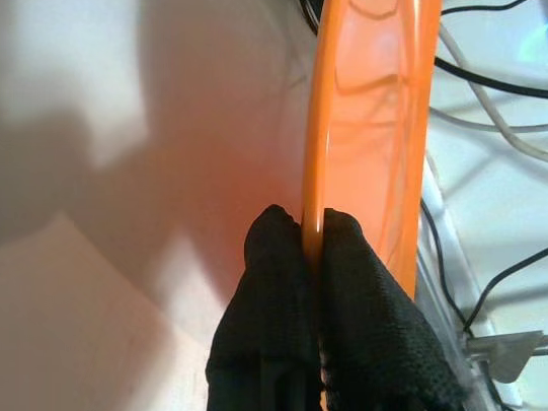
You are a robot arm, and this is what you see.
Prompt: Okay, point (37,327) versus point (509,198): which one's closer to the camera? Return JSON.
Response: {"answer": "point (37,327)"}

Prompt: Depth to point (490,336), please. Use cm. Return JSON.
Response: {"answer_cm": 49.2}

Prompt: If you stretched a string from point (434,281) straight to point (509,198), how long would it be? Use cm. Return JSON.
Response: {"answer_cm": 12.6}

